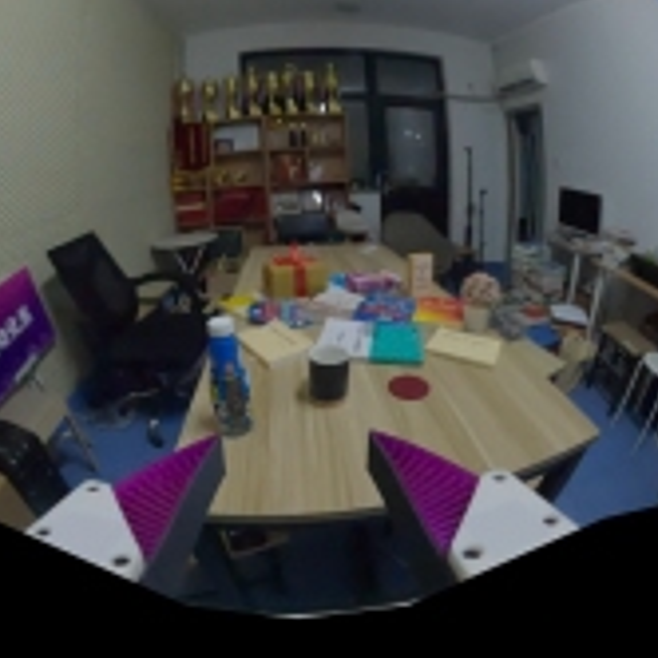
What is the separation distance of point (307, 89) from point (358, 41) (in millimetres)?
966

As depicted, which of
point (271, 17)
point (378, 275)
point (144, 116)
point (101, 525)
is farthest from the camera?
point (271, 17)

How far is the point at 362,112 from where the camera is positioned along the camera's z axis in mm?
3324

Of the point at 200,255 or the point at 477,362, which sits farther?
the point at 200,255

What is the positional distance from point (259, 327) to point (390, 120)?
11.421ft

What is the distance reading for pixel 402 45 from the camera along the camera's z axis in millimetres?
2931

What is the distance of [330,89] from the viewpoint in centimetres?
295.7

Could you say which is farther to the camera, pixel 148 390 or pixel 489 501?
pixel 148 390

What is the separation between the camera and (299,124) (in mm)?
3124

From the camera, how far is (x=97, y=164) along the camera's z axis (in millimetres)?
1706

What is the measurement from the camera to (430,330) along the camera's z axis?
96.0 centimetres

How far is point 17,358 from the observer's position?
1059 mm

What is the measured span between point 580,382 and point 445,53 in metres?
3.85

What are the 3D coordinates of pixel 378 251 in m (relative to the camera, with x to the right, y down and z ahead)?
(0.286, -0.435, 1.925)

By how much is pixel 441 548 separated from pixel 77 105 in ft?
7.85

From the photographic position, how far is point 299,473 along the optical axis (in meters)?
0.53

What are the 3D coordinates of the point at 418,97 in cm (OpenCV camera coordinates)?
(111.2, -266.6, 328.5)

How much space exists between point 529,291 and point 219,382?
2586 millimetres

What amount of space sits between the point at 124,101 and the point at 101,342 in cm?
195.6

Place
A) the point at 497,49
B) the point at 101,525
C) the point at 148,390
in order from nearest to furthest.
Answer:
1. the point at 101,525
2. the point at 148,390
3. the point at 497,49

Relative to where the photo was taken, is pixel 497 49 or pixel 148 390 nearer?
pixel 148 390

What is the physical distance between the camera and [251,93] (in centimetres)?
290.7

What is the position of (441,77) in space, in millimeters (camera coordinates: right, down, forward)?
(1440, -2946, 3150)
